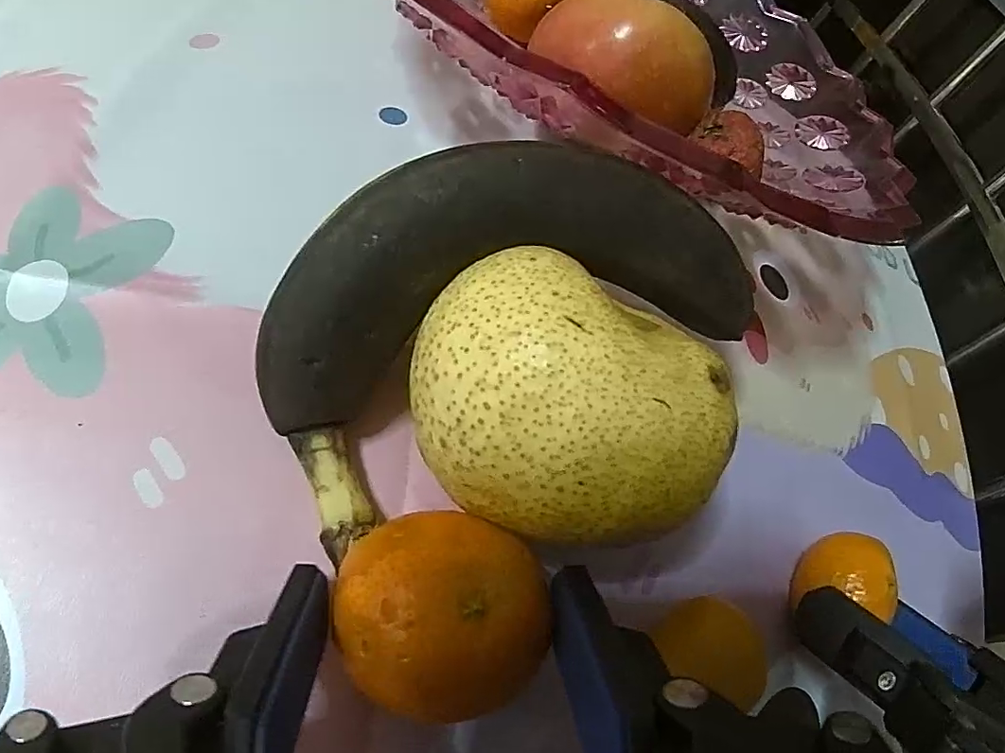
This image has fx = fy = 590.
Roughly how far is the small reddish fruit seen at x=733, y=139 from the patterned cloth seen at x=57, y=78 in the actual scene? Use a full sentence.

The distance separating the small reddish fruit and the patterned cloth is roughly 25.5 centimeters.

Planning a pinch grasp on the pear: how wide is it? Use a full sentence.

A grasp on the pear requires a jaw opening of about 6.9 centimeters.

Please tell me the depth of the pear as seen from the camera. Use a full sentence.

The pear sits 9.9 centimeters from the camera.

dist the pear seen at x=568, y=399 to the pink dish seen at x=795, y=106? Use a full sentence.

The real-world distance between the pear and the pink dish is approximately 26.6 centimeters.

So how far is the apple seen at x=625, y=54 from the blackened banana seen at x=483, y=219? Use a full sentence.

The vector from the apple to the blackened banana has a length of 9.4 centimeters.

